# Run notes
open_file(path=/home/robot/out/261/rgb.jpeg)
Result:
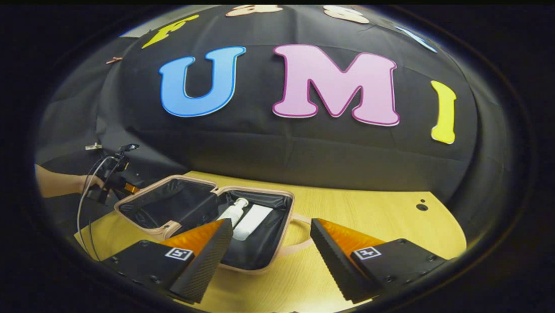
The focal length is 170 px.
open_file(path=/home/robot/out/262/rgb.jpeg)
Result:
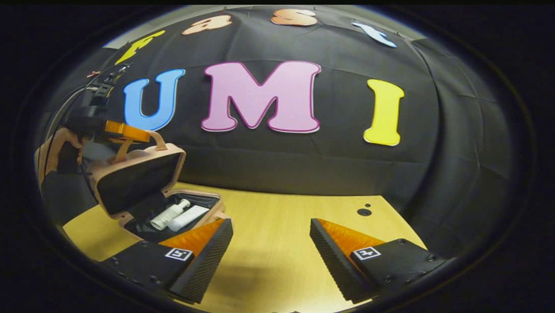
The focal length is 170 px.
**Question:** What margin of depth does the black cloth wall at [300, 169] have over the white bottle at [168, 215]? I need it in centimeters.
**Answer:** by 16.4 cm

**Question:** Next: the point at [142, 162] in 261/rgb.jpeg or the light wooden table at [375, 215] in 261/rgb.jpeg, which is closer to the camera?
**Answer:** The light wooden table at [375, 215] in 261/rgb.jpeg, I think.

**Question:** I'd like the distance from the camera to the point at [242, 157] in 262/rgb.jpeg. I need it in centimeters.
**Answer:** Depth: 52.7 cm.

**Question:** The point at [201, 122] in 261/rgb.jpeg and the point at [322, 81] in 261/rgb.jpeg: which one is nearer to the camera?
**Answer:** That would be the point at [322, 81] in 261/rgb.jpeg.

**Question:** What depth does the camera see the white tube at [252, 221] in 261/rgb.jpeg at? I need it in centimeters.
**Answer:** 37.4 cm.

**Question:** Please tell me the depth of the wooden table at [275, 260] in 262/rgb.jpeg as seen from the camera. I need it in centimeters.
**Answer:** I'd say 29.5 cm.

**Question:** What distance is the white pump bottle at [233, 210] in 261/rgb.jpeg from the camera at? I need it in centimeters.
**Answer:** The depth is 40.5 cm.

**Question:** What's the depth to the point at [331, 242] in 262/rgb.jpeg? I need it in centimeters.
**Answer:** The depth is 9.6 cm.

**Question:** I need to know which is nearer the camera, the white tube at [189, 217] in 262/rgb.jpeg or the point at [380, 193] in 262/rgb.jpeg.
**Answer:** The white tube at [189, 217] in 262/rgb.jpeg is nearer.

